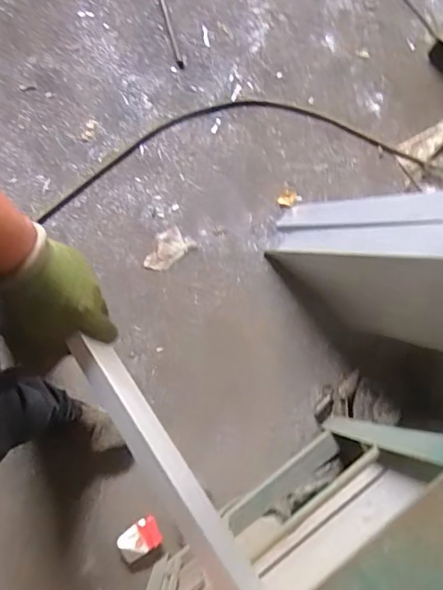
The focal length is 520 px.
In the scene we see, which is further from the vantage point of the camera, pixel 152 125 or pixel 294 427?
pixel 152 125

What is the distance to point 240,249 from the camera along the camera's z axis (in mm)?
1502

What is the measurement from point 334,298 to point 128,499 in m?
0.745

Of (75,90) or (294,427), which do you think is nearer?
(294,427)

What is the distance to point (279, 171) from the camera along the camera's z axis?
1589mm

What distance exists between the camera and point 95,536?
135.4 centimetres

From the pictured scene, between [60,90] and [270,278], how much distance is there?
0.901m

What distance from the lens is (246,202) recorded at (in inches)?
60.63

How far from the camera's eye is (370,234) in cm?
108.5

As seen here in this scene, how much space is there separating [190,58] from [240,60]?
0.514 ft

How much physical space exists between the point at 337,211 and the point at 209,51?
2.450 feet

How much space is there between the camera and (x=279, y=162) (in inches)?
62.39

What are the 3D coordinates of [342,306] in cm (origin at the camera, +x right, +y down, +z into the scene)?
(31.0, 2.8, 134.4)

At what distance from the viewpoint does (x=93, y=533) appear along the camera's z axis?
1354 millimetres

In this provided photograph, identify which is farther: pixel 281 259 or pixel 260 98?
pixel 260 98

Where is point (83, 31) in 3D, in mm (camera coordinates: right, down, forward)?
(-443, -849, 1656)

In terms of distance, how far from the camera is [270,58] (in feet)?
5.381

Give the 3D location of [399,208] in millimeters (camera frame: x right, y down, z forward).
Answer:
(357, -174, 1042)

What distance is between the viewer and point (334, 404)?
1.397 m

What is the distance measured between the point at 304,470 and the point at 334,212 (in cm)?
65.8

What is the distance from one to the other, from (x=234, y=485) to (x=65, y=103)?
48.83 inches
